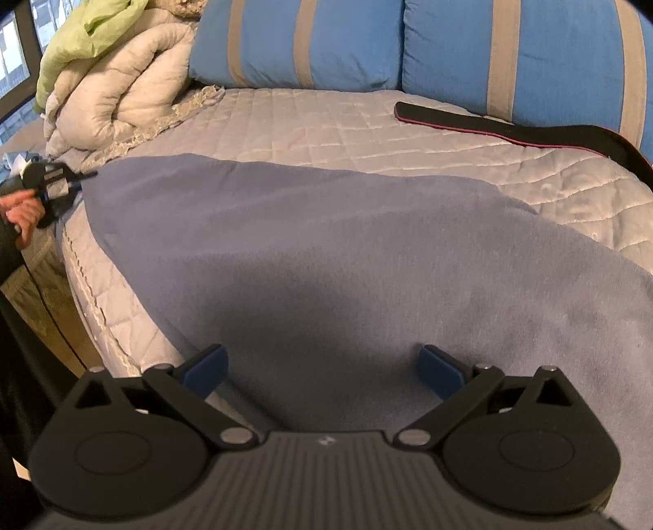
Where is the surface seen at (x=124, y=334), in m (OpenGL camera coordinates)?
(-0.168, -0.051, -0.210)

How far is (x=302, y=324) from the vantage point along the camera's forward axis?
0.17 metres

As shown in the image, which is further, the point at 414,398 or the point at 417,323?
the point at 417,323

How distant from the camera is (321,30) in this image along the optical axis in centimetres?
45.0

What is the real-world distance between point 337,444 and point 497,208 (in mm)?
201

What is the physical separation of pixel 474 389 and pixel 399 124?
0.41 m

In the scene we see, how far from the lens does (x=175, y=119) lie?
1.895ft

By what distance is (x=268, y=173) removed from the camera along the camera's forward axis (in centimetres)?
25.6

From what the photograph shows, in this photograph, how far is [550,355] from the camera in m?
0.13

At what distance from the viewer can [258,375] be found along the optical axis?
0.506 feet

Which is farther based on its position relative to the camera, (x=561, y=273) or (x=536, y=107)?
(x=536, y=107)

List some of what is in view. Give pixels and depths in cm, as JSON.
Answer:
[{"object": "rolled puffy duvet", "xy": [118, 89], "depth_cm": 52.4}, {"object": "black strap", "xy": [509, 128], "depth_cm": 32.8}, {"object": "bed", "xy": [367, 122], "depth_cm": 39.5}]

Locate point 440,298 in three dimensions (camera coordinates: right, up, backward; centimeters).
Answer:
(6.6, -1.4, -16.3)

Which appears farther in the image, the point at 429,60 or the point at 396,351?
the point at 429,60

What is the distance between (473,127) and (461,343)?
340 millimetres

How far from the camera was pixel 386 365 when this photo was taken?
147 millimetres

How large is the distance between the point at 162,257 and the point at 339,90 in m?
0.49

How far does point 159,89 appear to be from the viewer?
0.59 meters
